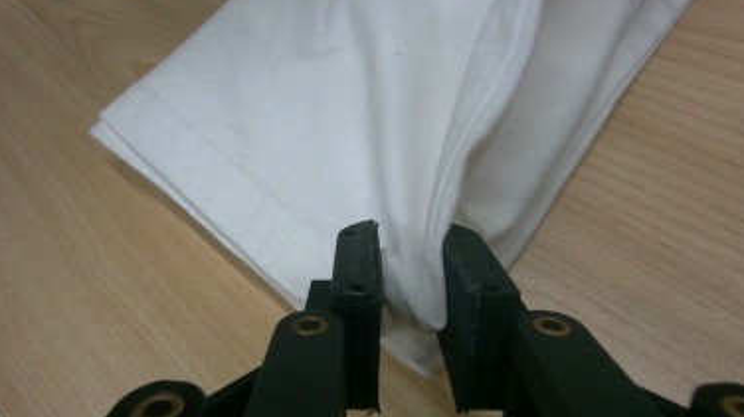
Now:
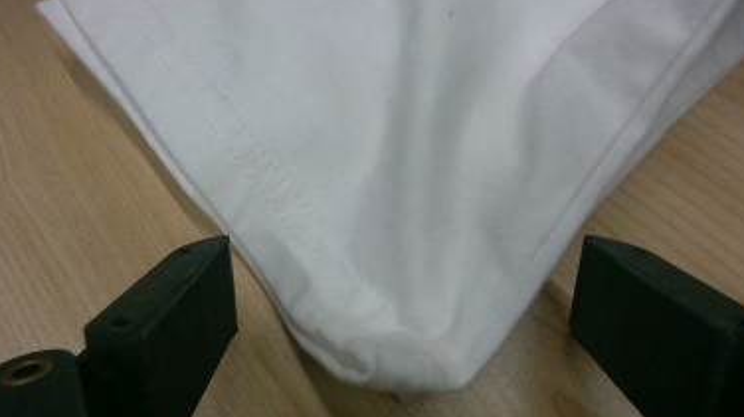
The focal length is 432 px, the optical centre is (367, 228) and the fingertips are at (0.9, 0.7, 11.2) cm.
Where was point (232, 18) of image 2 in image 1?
[233, 100]
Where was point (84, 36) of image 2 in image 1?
[126, 145]
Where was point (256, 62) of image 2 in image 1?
[258, 131]
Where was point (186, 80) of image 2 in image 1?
[209, 159]
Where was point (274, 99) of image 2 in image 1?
[278, 158]
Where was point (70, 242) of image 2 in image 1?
[148, 307]
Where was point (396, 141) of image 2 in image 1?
[381, 167]
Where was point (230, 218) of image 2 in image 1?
[259, 257]
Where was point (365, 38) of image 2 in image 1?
[339, 89]
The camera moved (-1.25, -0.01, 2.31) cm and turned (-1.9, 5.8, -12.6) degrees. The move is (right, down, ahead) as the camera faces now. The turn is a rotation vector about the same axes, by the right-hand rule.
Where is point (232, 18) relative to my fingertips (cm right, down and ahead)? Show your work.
Same point in image 1: (233, 100)
Lens distortion: small
With the camera's turn undone = (233, 100) rotated by (1.9, -5.8, 12.6) degrees = (217, 47)
Disparity in y = 47 - 18 = 29 px
Pixels from centre = 47 - 228 = -181 px
Depth = (focal length * move down - pixels from centre * move ahead) / disparity = (432 * (-0.01) - (-181) * 2.31) / 29 = (-4.32 - (-418.11)) / 29 = 413.79 / 29 = 14.3 cm
Right of the camera = (x - centre x) * depth / focal length = (232 - 367) * 14.3 / 432 = -4.5 cm
Down from the camera = (y - centre y) * depth / focal length = (18 - 228) * 14.3 / 432 = -7.0 cm
From the fingertips = (right, down, depth) - fingertips = (-4.5, -7.0, 14.3) - (0.9, 0.7, 11.2) = (-5.4, -7.7, 3.1) cm
Would closing now pinch that exact spot? no
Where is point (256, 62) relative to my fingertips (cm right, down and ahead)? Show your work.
Same point in image 1: (258, 131)
Lens distortion: small
With the camera's turn undone = (258, 131) rotated by (1.9, -5.8, 12.6) degrees = (236, 86)
Disparity in y = 86 - 62 = 24 px
Pixels from centre = 86 - 228 = -142 px
Depth = (focal length * move down - pixels from centre * move ahead) / disparity = (432 * (-0.01) - (-142) * 2.31) / 24 = (-4.32 - (-328.02)) / 24 = 323.7 / 24 = 13.5 cm
Right of the camera = (x - centre x) * depth / focal length = (256 - 367) * 13.5 / 432 = -3.5 cm
Down from the camera = (y - centre y) * depth / focal length = (62 - 228) * 13.5 / 432 = -5.2 cm
From the fingertips = (right, down, depth) - fingertips = (-3.5, -5.2, 13.5) - (0.9, 0.7, 11.2) = (-4.4, -5.9, 2.3) cm
Would closing now pinch that exact spot? no
